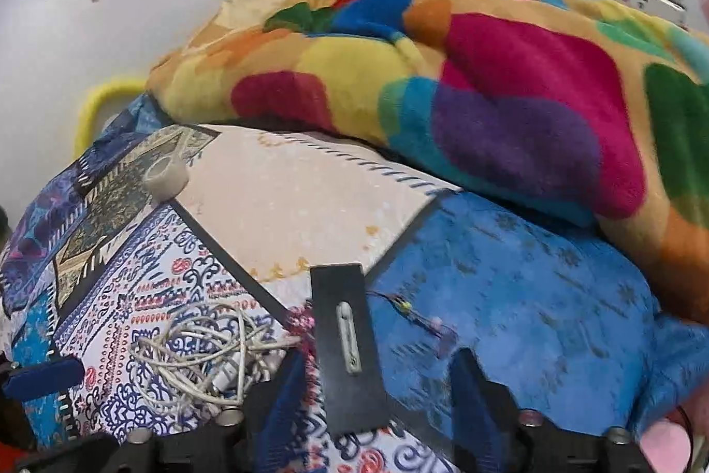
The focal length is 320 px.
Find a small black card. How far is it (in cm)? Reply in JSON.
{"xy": [354, 391], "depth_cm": 11.9}
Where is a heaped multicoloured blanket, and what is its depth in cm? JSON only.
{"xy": [581, 111], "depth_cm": 14.3}
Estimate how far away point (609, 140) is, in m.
0.138
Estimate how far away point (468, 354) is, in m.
0.105
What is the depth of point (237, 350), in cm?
13.9
